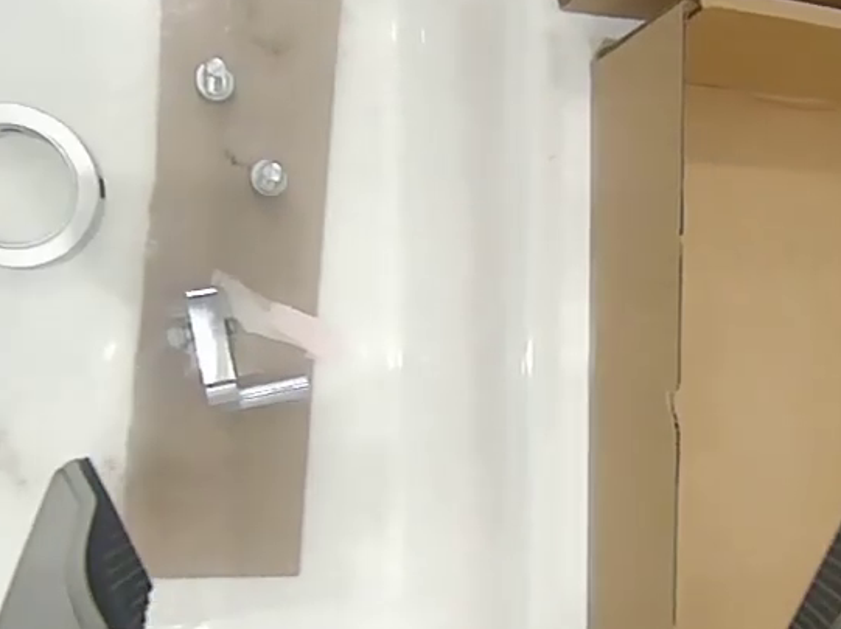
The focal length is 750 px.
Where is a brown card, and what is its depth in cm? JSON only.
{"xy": [216, 483], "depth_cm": 26.7}
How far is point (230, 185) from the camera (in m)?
0.26
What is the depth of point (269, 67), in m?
0.26
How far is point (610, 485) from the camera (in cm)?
30.0
